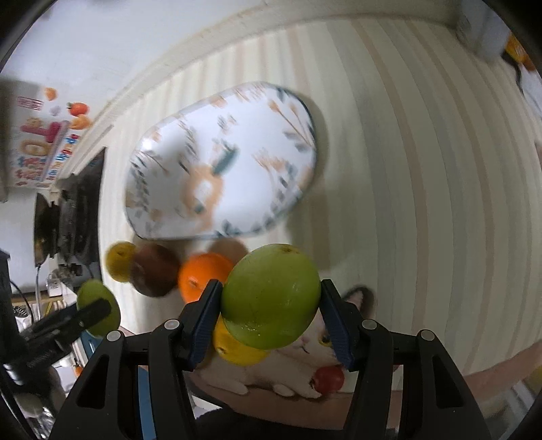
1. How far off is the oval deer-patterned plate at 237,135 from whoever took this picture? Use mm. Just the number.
206
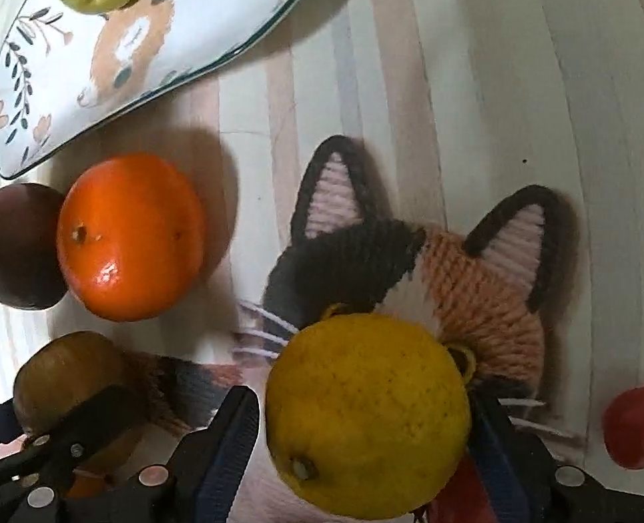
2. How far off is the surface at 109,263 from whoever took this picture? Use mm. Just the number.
123
